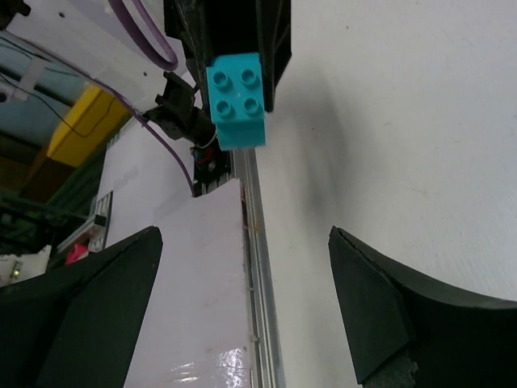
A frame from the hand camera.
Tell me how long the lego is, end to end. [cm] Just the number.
5.6
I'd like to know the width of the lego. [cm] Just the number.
3.1
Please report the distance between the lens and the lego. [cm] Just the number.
18.0
